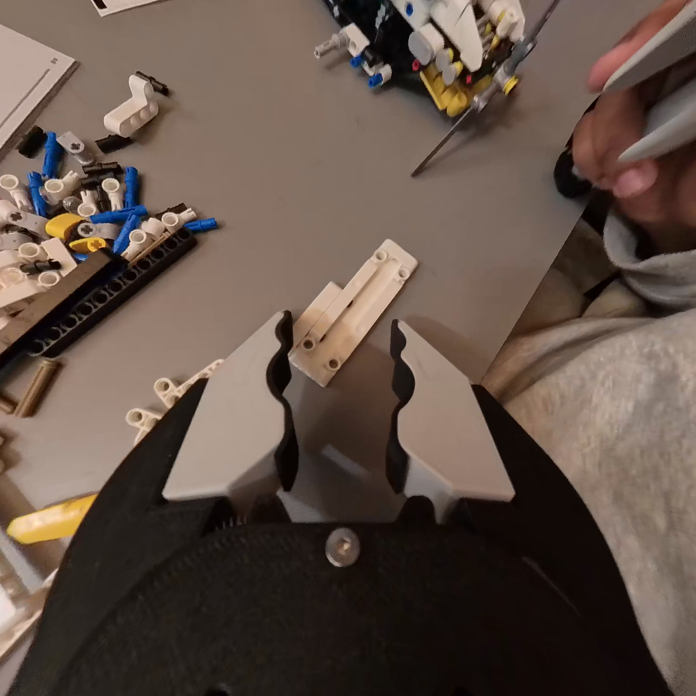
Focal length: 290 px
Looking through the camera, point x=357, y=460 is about 147 mm away.
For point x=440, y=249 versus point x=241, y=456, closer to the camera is point x=241, y=456.
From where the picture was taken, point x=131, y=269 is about 139 mm away.
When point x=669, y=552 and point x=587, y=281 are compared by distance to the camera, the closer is point x=669, y=552.
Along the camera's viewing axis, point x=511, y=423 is 78 mm out.
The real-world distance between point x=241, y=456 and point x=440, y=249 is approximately 160 mm.
